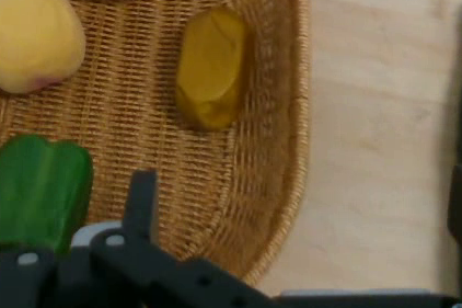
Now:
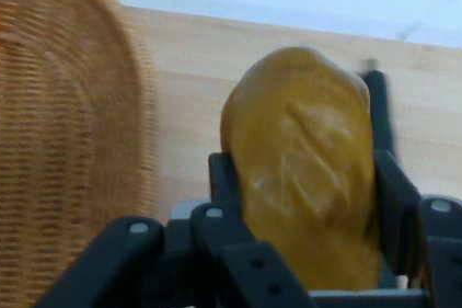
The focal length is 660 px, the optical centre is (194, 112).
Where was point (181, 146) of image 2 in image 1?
[311, 47]
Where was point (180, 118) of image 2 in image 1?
[310, 26]
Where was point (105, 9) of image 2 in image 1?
out of view
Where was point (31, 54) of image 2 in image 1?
out of view
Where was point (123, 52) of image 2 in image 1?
out of view
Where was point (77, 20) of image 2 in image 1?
out of view
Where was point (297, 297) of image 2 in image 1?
on the gripper
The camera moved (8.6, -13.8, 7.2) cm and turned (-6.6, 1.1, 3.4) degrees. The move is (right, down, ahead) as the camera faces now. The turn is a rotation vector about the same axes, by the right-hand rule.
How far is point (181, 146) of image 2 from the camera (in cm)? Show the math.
In image 1: (311, 47)
Lens distortion: small
Corrected for the turn = (311, 47) rotated by (6.6, -1.1, -3.4) degrees = (294, -37)
Parallax in y = -37 - 146 = -183 px
Pixels from centre = -37 - 112 = -149 px
Depth = (focal length * move down - pixels from centre * move ahead) / parallax = (660 * (-13.8) - (-149) * 7.2) / (-183) = (-9108 - (-1072.8)) / (-183) = -8035.2 / (-183) = 43.9 cm
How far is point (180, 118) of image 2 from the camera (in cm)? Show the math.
In image 1: (310, 26)
Lens distortion: small
Corrected for the turn = (310, 26) rotated by (6.6, -1.1, -3.4) degrees = (292, -59)
Parallax in y = -59 - 118 = -177 px
Pixels from centre = -59 - 112 = -171 px
Depth = (focal length * move down - pixels from centre * move ahead) / parallax = (660 * (-13.8) - (-171) * 7.2) / (-177) = (-9108 - (-1231.2)) / (-177) = -7876.8 / (-177) = 44.5 cm
